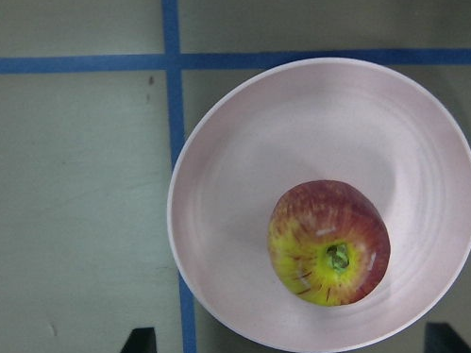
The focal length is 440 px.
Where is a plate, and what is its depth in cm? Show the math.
Pixel: (351, 121)
Endpoints: (323, 58), (323, 352)
Size in the image = 352 - 58 = 294 px
Physical size ≈ 19.8 cm
Depth = focal length * physical size / size in the image = 440 * 19.8 / 294 = 29.6 cm
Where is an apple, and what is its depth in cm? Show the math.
Pixel: (328, 243)
Endpoints: (329, 180), (329, 305)
Size in the image = 305 - 180 = 125 px
Physical size ≈ 7.1 cm
Depth = focal length * physical size / size in the image = 440 * 7.1 / 125 = 25.0 cm
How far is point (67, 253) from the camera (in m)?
0.32
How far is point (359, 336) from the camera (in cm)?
30.8
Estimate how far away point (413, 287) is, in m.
0.30
